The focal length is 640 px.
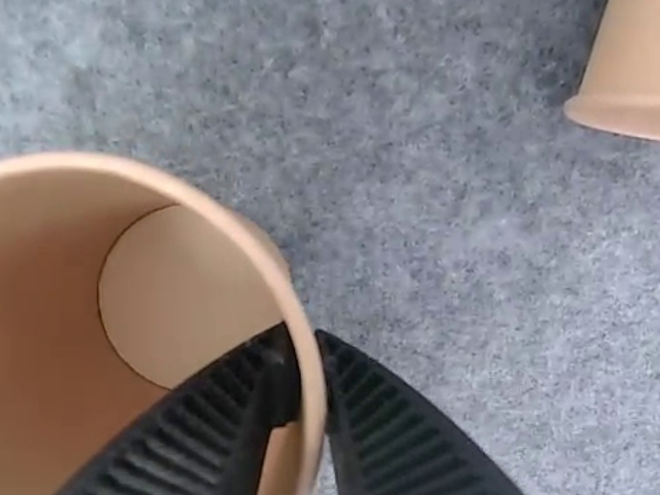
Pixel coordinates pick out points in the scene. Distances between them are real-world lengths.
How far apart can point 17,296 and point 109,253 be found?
0.102 feet

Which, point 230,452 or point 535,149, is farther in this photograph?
point 535,149

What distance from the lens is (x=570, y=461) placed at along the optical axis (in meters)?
0.220

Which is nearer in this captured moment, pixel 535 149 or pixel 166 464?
pixel 166 464

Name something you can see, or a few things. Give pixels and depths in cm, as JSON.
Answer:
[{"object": "held cup", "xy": [9, 331], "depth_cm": 15.5}]

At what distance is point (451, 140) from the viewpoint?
0.182 metres

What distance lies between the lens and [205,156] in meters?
0.177

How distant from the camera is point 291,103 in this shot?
176mm

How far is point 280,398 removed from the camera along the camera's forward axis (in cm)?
12.0

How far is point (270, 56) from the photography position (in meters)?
0.172

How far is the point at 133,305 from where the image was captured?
0.187m

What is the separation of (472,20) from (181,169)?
89 millimetres

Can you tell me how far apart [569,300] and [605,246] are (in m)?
0.020

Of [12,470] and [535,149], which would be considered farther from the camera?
[535,149]

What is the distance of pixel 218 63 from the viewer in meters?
0.171

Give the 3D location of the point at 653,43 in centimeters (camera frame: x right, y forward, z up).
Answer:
(6.7, 13.2, 4.2)

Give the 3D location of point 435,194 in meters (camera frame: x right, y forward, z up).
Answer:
(0.031, 0.186, 0.015)
